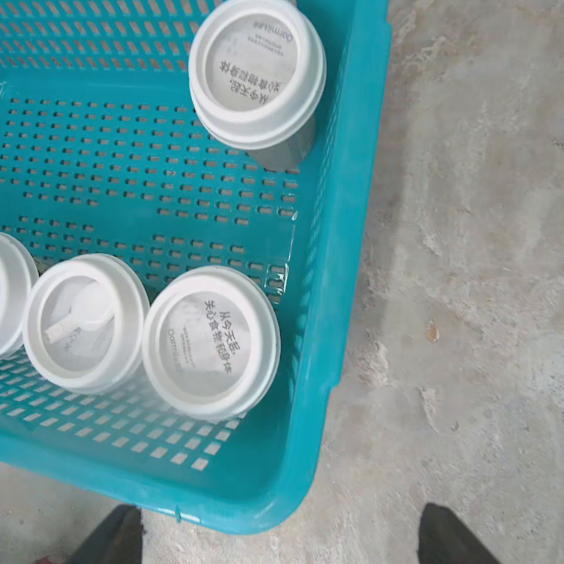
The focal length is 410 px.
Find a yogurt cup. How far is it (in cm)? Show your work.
Pixel: (255, 53)
Edges: (188, 66), (322, 90)
Size in the image = sqrt((322 - 188)^2 + (90 - 66)^2) = 136 px
Real size ≈ 7.1 cm
Depth = focal length * real size / size in the image = 410 * 7.1 / 136 = 21.4 cm
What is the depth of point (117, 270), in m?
0.225
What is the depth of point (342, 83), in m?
0.174
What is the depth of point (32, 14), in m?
0.275
